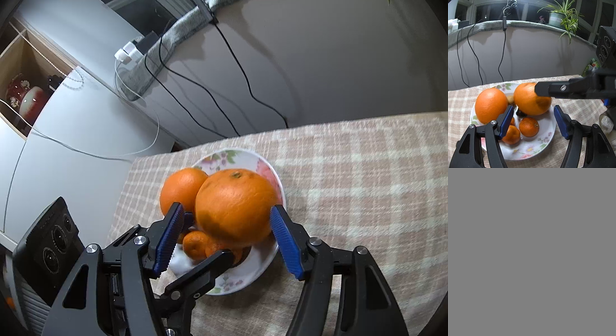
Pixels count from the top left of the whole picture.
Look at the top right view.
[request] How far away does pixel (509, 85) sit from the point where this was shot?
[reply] About 20.1 centimeters
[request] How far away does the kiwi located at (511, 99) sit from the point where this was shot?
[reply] About 16.0 centimeters
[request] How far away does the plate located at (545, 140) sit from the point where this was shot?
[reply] About 11.4 centimeters
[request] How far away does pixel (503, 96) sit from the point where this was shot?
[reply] About 13.8 centimeters
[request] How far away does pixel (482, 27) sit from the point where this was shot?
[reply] About 21.2 centimeters
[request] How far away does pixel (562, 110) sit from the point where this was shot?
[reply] About 20.4 centimeters
